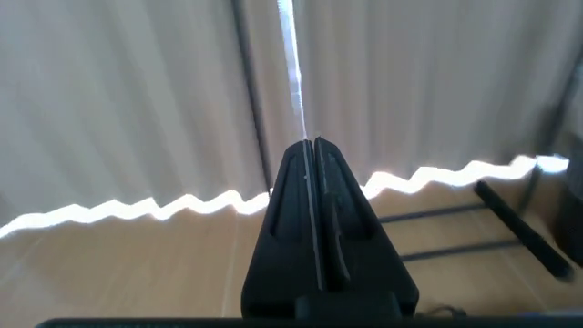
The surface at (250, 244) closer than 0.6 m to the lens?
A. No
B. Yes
A
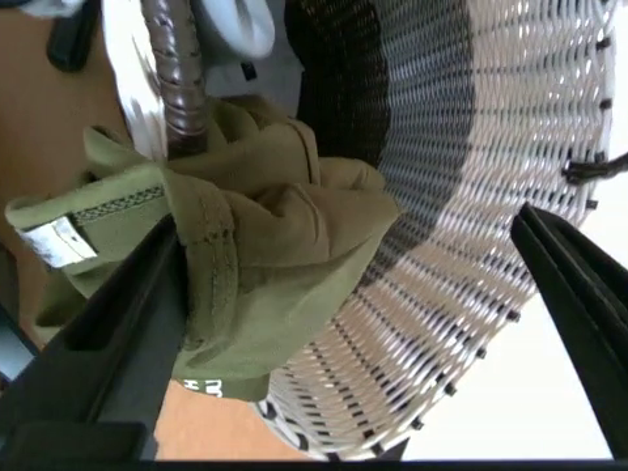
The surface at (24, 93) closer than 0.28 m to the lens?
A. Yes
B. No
B
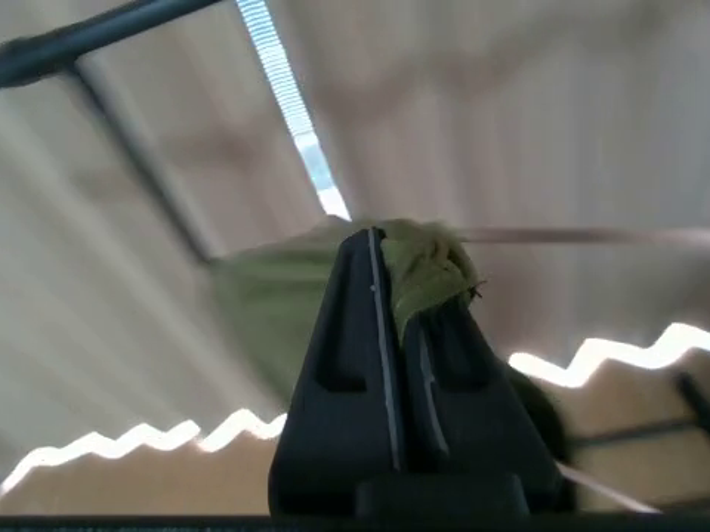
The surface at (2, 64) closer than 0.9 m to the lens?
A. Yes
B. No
A
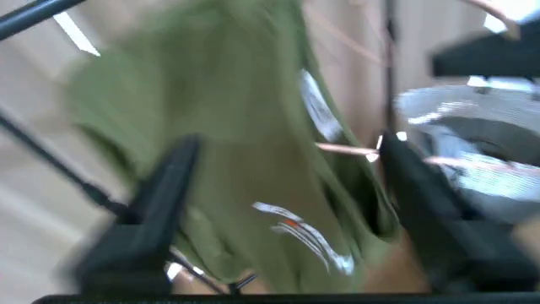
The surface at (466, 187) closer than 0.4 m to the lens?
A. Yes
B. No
B
